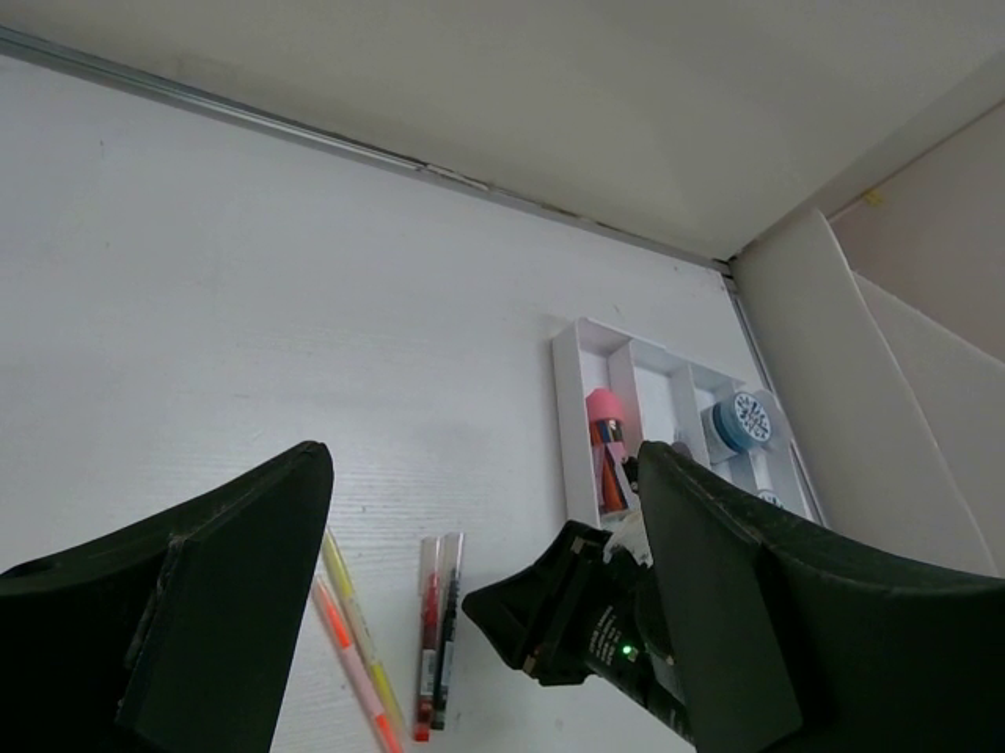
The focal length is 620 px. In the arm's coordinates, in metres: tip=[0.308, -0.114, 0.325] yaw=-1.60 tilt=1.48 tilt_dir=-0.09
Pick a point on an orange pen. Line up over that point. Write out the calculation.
Orange pen: pixel (354, 665)
Going straight down, the gripper lands at: (224, 648)
Gap right in the image ≈ 0.082 m
Gap up in the image ≈ -0.005 m
Image right, in the arm's axes = (cos(yaw), sin(yaw)) = (cos(-1.60), sin(-1.60)) = (-0.029, -1.000)
Image up, in the arm's axes = (-sin(yaw), cos(yaw)) = (1.000, -0.029)
Move = gap right · image right + gap up · image up = 0.082 · (-0.029, -1.000) + (-0.005) · (1.000, -0.029) = (-0.007, -0.082) m
Target = tip + move = (0.308, -0.114) + (-0.007, -0.082) = (0.301, -0.196) m
Distance to move = √((-0.007)² + (-0.082)²) = 0.082 m
Lined up to begin with (within 0.02 m)? 0.082 ≥ 0.02, so no
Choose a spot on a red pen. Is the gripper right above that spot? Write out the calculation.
Red pen: pixel (431, 545)
Going straight down, the gripper lands at: (224, 648)
Gap right in the image ≈ 0.133 m
Gap up in the image ≈ 0.087 m
Image right, in the arm's axes = (cos(yaw), sin(yaw)) = (cos(-1.60), sin(-1.60)) = (-0.029, -1.000)
Image up, in the arm's axes = (-sin(yaw), cos(yaw)) = (1.000, -0.029)
Move = gap right · image right + gap up · image up = 0.133 · (-0.029, -1.000) + 0.087 · (1.000, -0.029) = (0.083, -0.136) m
Target = tip + move = (0.308, -0.114) + (0.083, -0.136) = (0.391, -0.250) m
Distance to move = √(0.083² + (-0.136)²) = 0.159 m
Lined up (within 0.02 m)? 0.159 ≥ 0.02, so no
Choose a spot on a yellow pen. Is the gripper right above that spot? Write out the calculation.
Yellow pen: pixel (336, 565)
Going straight down, the gripper lands at: (224, 648)
Gap right in the image ≈ 0.061 m
Gap up in the image ≈ 0.060 m
Image right, in the arm's axes = (cos(yaw), sin(yaw)) = (cos(-1.60), sin(-1.60)) = (-0.029, -1.000)
Image up, in the arm's axes = (-sin(yaw), cos(yaw)) = (1.000, -0.029)
Move = gap right · image right + gap up · image up = 0.061 · (-0.029, -1.000) + 0.060 · (1.000, -0.029) = (0.058, -0.063) m
Target = tip + move = (0.308, -0.114) + (0.058, -0.063) = (0.366, -0.177) m
Distance to move = √(0.058² + (-0.063)²) = 0.086 m
Lined up (within 0.02 m)? 0.086 ≥ 0.02, so no
